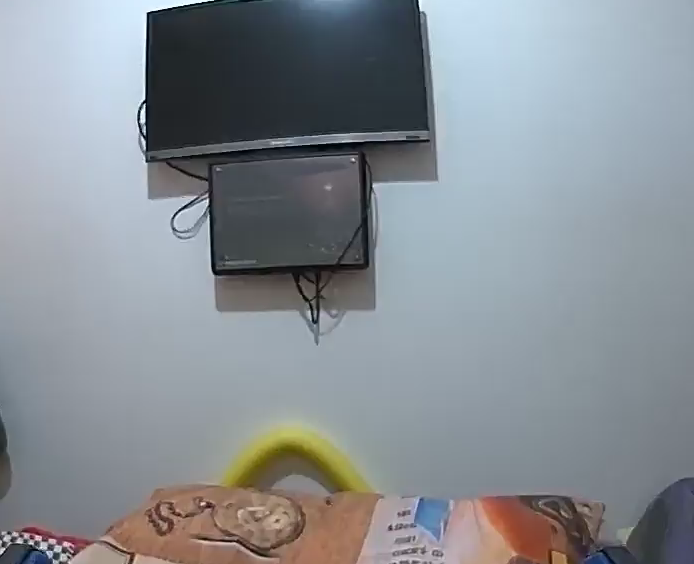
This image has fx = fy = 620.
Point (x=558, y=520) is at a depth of 773 mm.
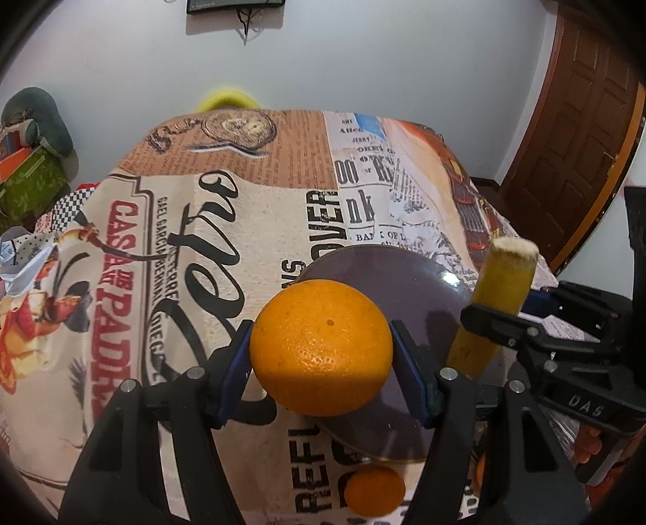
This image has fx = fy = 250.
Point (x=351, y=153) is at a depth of 369 mm.
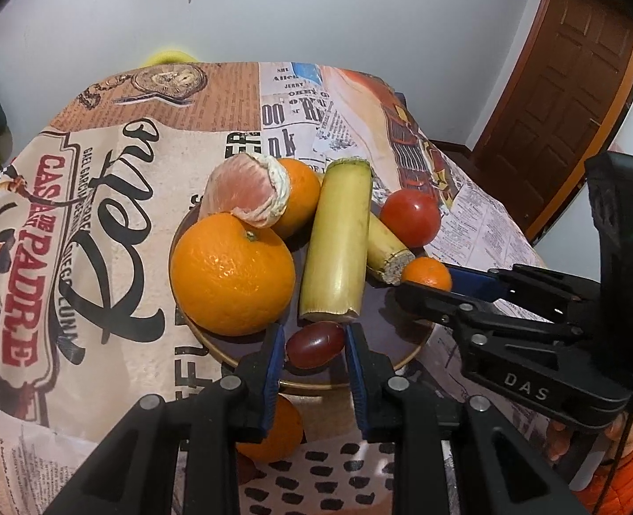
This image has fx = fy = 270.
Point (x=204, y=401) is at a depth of 65 mm.
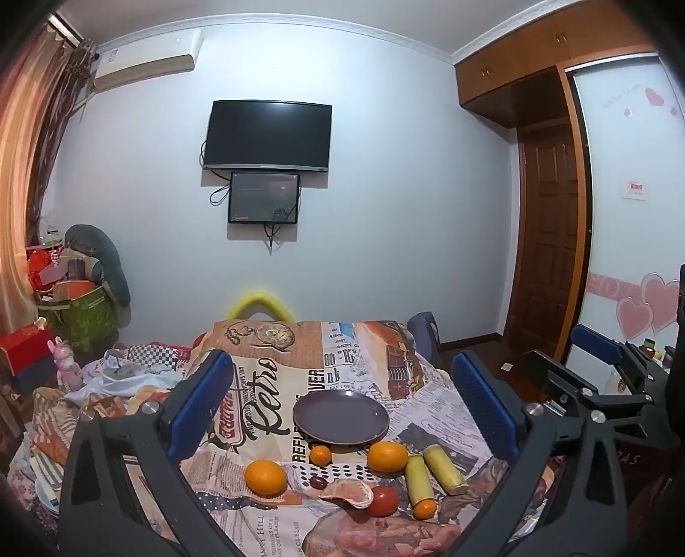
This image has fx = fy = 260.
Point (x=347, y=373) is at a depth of 669 mm.
